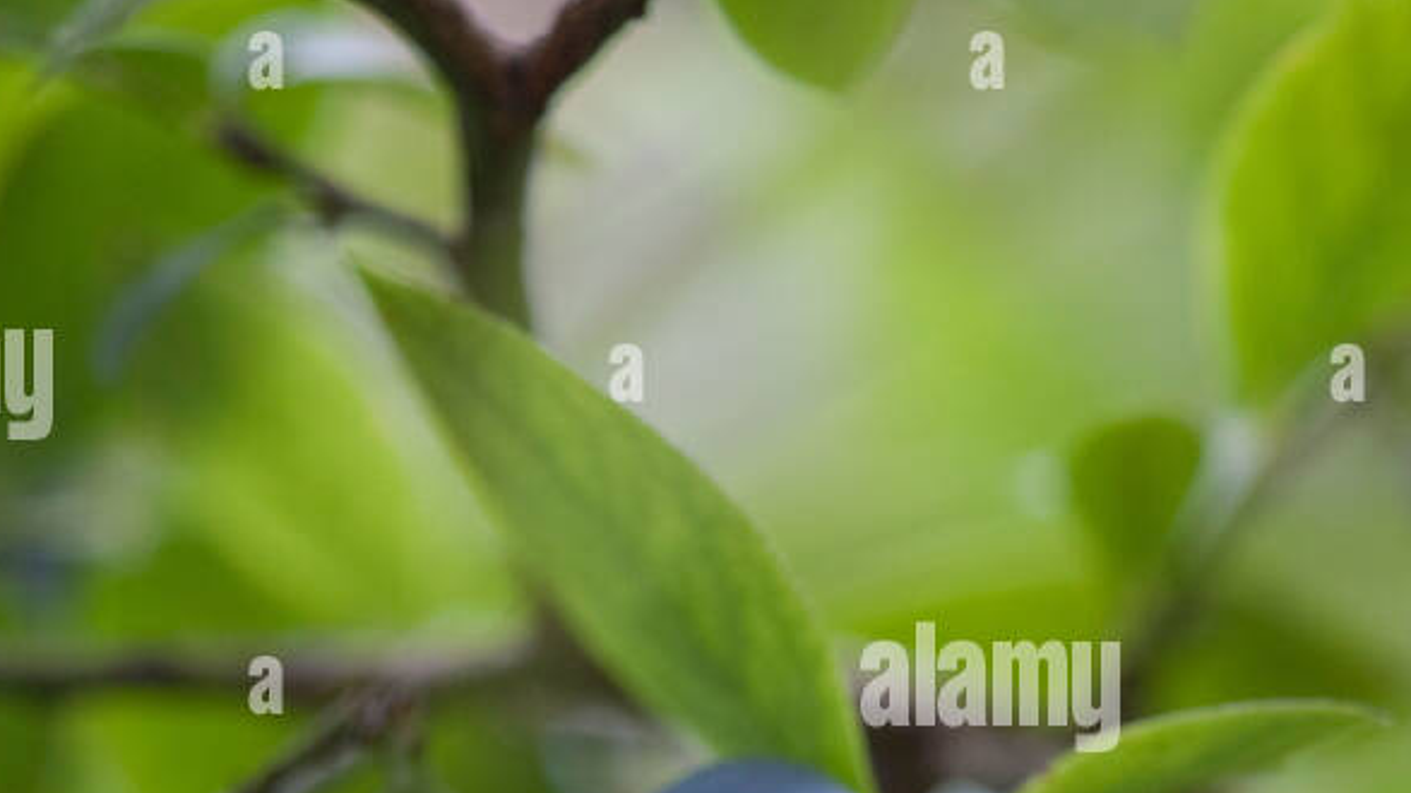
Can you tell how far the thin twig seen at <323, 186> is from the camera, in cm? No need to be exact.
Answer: Roughly 17 cm.
